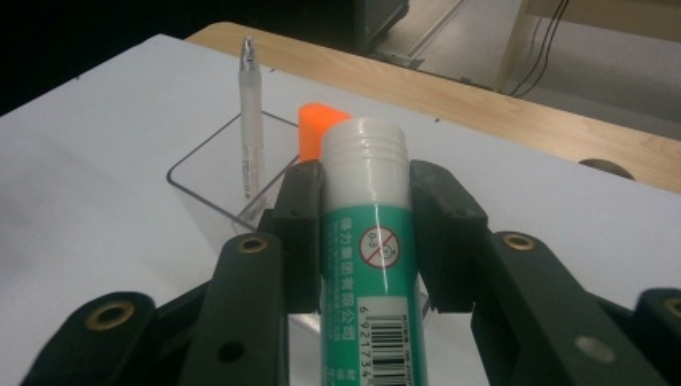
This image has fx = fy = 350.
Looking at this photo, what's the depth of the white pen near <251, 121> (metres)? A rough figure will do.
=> 0.18 m.
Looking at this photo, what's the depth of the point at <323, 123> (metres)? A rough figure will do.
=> 0.15 m.
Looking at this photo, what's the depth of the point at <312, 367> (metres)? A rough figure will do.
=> 0.20 m.
